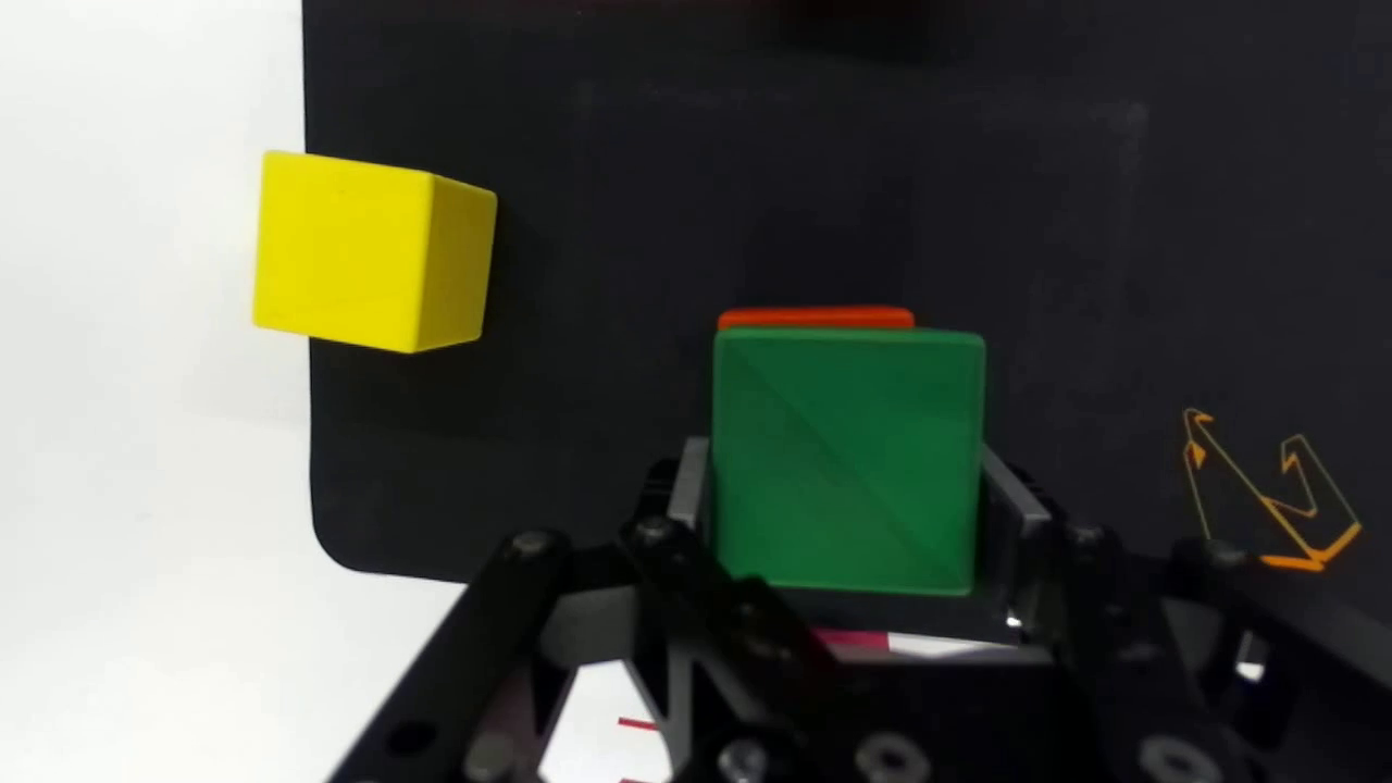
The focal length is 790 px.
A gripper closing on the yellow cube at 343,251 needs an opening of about 7 centimetres.
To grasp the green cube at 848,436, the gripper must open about 5 centimetres.
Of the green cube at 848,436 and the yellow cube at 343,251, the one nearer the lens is the green cube.
